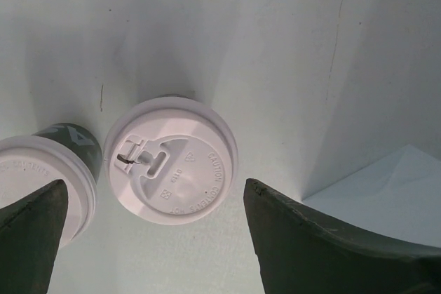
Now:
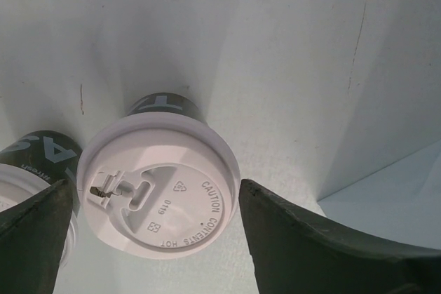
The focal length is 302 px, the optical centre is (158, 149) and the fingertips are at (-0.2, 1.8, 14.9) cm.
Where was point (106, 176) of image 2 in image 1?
[131, 145]
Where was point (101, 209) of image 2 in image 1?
[124, 174]
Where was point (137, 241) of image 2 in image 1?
[150, 207]
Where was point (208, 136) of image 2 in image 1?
[215, 117]
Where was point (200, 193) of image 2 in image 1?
[206, 163]
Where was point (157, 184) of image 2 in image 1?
[171, 155]
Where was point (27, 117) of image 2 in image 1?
[52, 111]
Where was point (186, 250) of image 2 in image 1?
[191, 216]
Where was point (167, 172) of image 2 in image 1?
[180, 145]
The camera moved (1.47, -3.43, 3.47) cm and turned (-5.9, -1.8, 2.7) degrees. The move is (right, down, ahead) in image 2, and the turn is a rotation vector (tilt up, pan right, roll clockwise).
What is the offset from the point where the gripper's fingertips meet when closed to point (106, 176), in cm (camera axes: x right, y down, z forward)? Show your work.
Match in image 1: (131, 145)
Lens distortion: small
Without the rotation = (131, 145) rotated by (5.9, 1.8, -2.7) degrees = (140, 115)
Shift in y = 115 - 176 = -61 px
Pixels from centre = 115 - 149 = -34 px
Depth = (focal length * move down - pixels from centre * move ahead) / shift = (302 * (-3.43) - (-34) * 3.47) / (-61) = (-1035.86 - (-117.98)) / (-61) = -917.88 / (-61) = 15.0 cm
Right of the camera = (x - centre x) * depth / focal length = (106 - 158) * 15.0 / 302 = -2.6 cm
Down from the camera = (y - centre y) * depth / focal length = (176 - 149) * 15.0 / 302 = 1.3 cm
Offset = (right, down, depth) - fingertips = (-2.6, 1.3, 15.0) - (-0.2, 1.8, 14.9) = (-2.4, -0.5, 0.1) cm
Is that point where the fingertips would close? maybe
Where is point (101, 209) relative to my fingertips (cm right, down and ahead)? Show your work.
Match in image 1: (124, 174)
Lens distortion: small
Without the rotation = (124, 174) rotated by (5.9, 1.8, -2.7) degrees = (134, 144)
Shift in y = 144 - 209 = -65 px
Pixels from centre = 144 - 149 = -5 px
Depth = (focal length * move down - pixels from centre * move ahead) / shift = (302 * (-3.43) - (-5) * 3.47) / (-65) = (-1035.86 - (-17.35)) / (-65) = -1018.51 / (-65) = 15.7 cm
Right of the camera = (x - centre x) * depth / focal length = (101 - 158) * 15.7 / 302 = -3.0 cm
Down from the camera = (y - centre y) * depth / focal length = (209 - 149) * 15.7 / 302 = 3.1 cm
Offset = (right, down, depth) - fingertips = (-3.0, 3.1, 15.7) - (-0.2, 1.8, 14.9) = (-2.8, 1.3, 0.8) cm
Is that point where the fingertips would close? maybe
